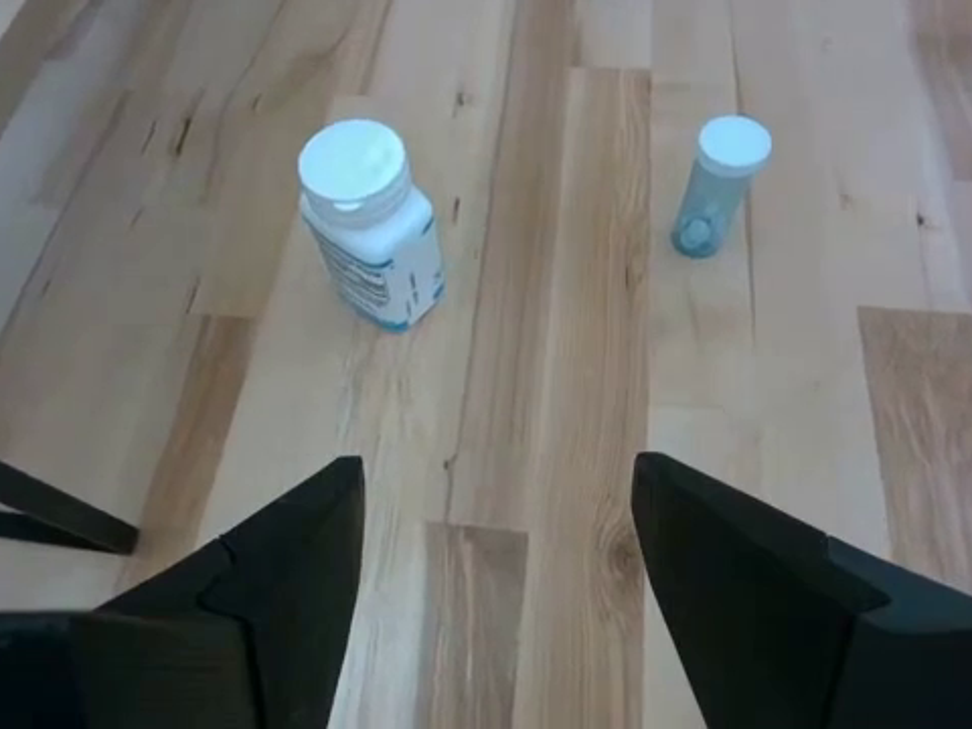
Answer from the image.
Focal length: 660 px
(1) To nest the blue bottle @ <715, 183> onto the white bottle @ <371, 219>, which horizontal direction must the blue bottle @ <715, 183> move as the camera sees it: left or right? Answer in JSON.
Solution: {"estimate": "left"}
(2) Going to the white bottle @ <371, 219> after the blue bottle @ <715, 183>, would the gripper head right or left? Answer in JSON.
Solution: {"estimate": "left"}
